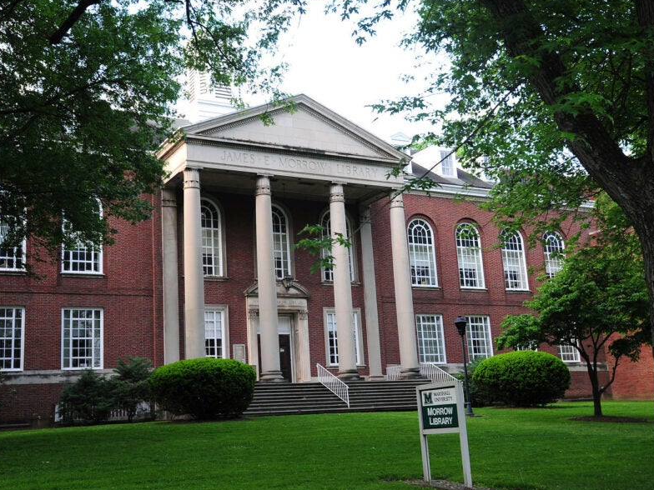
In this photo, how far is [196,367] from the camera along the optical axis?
67.1ft

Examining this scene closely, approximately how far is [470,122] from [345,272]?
17.8 meters

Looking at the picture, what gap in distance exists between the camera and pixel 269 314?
25.1m

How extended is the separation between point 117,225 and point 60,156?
12.2 metres

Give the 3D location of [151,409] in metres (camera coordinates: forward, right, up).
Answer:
(24.58, -6.00, -5.63)

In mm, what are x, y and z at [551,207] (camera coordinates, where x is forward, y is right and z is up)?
(13954, 4254, 719)

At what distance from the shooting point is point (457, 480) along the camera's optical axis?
9737 millimetres

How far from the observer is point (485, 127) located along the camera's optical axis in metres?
9.79

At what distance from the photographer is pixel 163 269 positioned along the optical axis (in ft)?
87.7

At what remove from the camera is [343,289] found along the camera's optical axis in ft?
88.2

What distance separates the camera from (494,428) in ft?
55.5

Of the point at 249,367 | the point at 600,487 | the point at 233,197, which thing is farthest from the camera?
the point at 233,197

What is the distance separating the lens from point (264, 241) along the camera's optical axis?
85.1ft

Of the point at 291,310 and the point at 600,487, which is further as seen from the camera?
the point at 291,310

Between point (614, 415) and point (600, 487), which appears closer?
point (600, 487)

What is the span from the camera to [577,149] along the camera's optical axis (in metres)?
7.65

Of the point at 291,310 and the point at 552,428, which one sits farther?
the point at 291,310

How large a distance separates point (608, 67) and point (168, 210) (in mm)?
19114

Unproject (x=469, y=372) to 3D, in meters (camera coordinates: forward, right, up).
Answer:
(30.29, 5.87, -5.26)

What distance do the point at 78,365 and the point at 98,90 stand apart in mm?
13873

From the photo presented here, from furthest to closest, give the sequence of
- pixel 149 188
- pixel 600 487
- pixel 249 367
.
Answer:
pixel 249 367 > pixel 149 188 > pixel 600 487

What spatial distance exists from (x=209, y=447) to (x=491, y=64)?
8.42 meters

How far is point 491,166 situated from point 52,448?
32.5 ft
